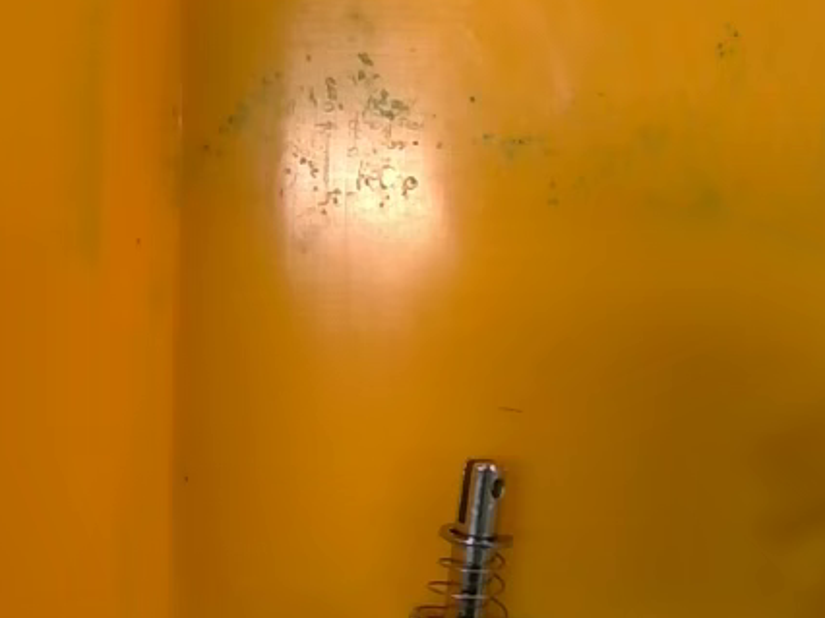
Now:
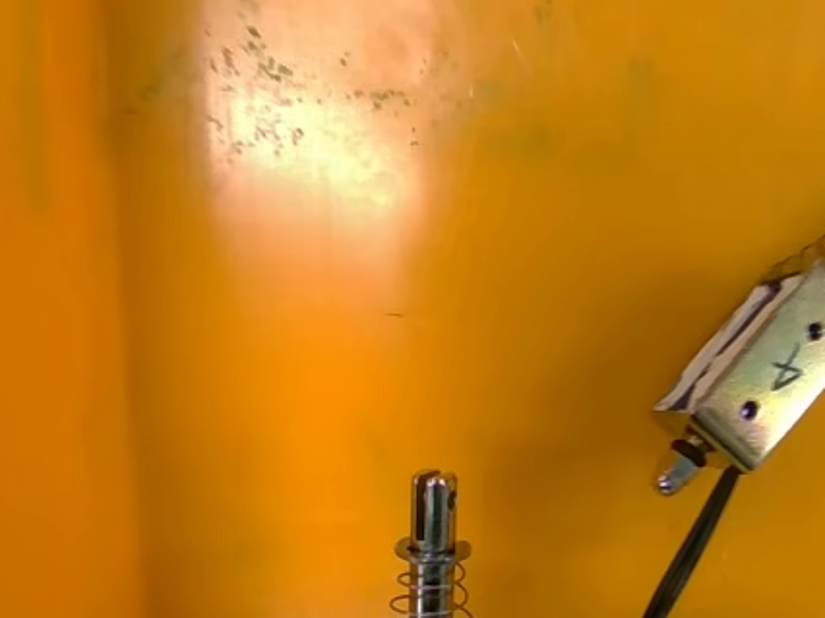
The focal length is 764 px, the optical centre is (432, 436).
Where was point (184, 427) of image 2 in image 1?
[238, 532]
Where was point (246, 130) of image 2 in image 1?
[346, 176]
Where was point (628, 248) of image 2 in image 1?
[814, 343]
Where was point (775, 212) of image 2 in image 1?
out of view
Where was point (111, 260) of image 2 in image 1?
[167, 323]
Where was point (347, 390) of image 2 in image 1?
[445, 499]
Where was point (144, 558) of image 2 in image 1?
out of view
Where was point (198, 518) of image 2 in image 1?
out of view
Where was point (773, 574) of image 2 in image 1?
out of view
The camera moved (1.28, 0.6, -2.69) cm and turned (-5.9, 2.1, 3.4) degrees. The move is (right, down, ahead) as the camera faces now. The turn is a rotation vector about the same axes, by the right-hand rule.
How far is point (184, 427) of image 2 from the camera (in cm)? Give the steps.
Same point in image 1: (238, 532)
Lens distortion: small
Without the rotation = (238, 532) rotated by (5.9, -2.1, -3.4) degrees = (213, 466)
Shift in y = 466 − 427 = 39 px
Pixels from centre = 466 − 436 = 30 px
Depth = (focal length × move down − pixels from centre × move ahead) / shift = (764 × 0.6 − 30 × (-2.69)) / 39 = (458.4 − (-80.7)) / 39 = 539.1 / 39 = 13.8 cm
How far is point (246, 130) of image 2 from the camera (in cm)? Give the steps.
Same point in image 1: (346, 176)
Lens distortion: small
Without the rotation = (346, 176) rotated by (5.9, -2.1, -3.4) degrees = (295, 90)
Shift in x = 295 − 246 = 49 px
Pixels from centre = 295 − 432 = -137 px
Depth = (focal length × move right − pixels from centre × move ahead) / shift = (764 × 1.28 − (-137) × (-2.69)) / 49 = (977.92 − 368.53) / 49 = 609.39 / 49 = 12.4 cm
